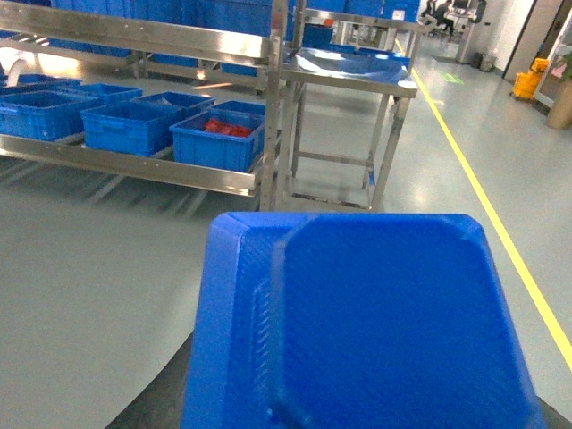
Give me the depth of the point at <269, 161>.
Looks like 167.2 centimetres.
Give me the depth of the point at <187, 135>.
Looks like 155.0 centimetres.
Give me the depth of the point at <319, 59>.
Looks like 175.6 centimetres.
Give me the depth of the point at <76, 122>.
Looks like 174.3 centimetres.
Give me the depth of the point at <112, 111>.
Looks like 179.9 centimetres.
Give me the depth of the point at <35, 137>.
Looks like 163.3 centimetres.
